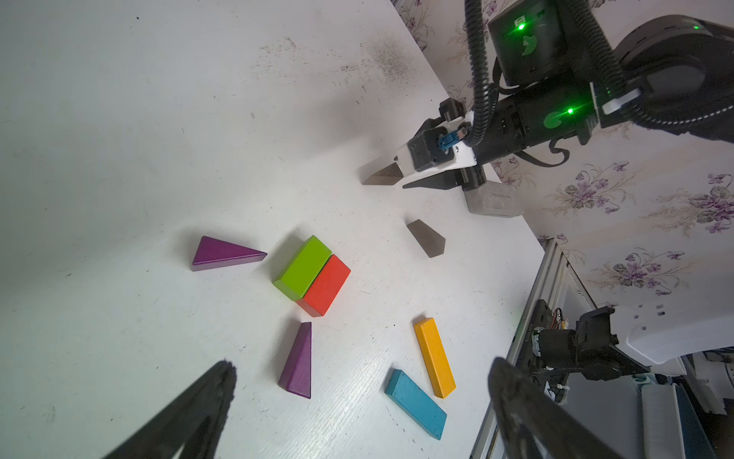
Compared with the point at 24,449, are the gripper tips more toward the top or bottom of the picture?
Top

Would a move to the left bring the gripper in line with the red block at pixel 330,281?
Yes

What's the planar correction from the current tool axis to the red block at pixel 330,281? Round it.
4 cm left and 9 cm down

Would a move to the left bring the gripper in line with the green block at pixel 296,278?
Yes

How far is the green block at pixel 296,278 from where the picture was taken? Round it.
27 cm

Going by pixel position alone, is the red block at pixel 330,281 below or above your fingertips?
Above

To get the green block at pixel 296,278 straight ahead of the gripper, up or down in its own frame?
Down

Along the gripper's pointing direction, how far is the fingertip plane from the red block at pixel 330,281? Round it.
17 cm

